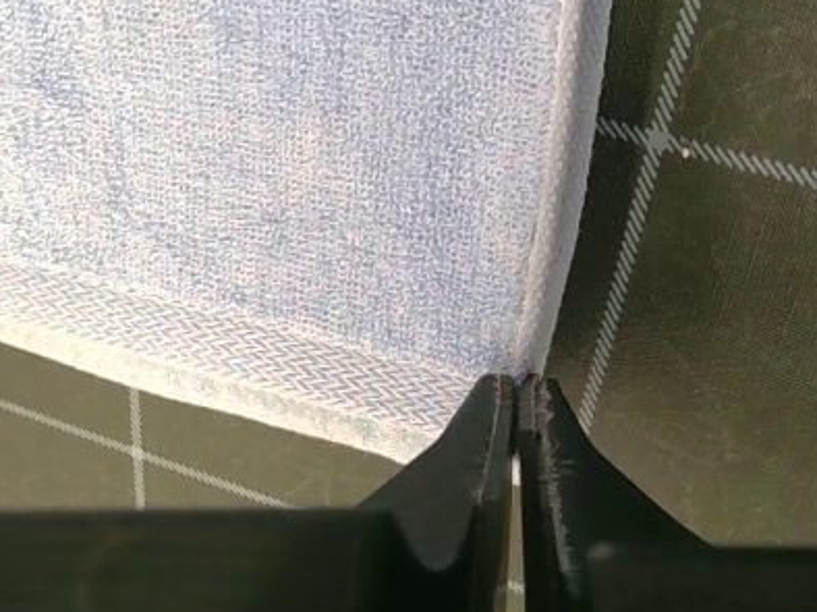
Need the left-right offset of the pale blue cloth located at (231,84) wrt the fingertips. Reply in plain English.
0.053 m left to line up with the pale blue cloth.

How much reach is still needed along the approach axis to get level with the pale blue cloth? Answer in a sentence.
That'd be 0.045 m.

